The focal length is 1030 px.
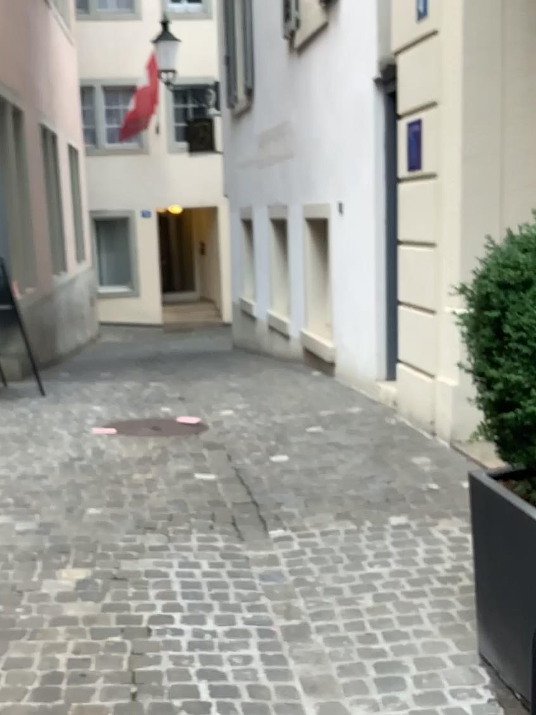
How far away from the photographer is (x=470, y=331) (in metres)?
2.83

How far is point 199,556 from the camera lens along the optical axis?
4060 millimetres

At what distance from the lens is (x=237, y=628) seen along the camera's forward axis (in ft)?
11.3

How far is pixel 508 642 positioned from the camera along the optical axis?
9.40 feet

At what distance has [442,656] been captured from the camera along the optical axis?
10.5 ft

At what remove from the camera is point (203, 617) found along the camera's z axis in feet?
11.5

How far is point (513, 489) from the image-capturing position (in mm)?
2919

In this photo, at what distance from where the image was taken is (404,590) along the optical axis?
3726 mm
